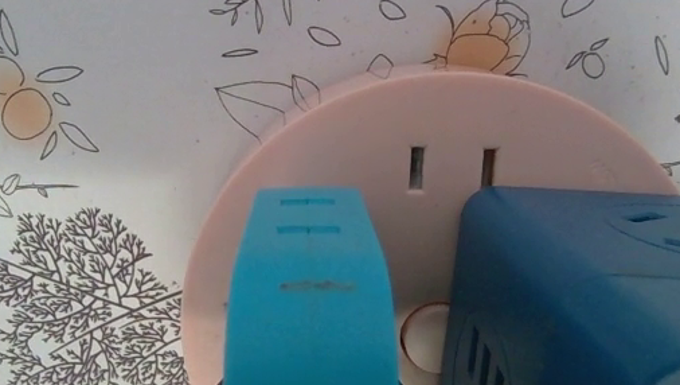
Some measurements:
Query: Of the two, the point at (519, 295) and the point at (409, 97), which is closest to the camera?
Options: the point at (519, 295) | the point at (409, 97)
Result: the point at (519, 295)
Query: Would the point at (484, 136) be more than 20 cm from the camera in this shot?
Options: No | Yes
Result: No
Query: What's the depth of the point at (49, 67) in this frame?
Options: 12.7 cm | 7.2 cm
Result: 12.7 cm
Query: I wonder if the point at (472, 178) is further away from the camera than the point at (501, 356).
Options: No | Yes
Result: Yes
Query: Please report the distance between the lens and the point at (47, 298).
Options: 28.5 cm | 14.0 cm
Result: 14.0 cm
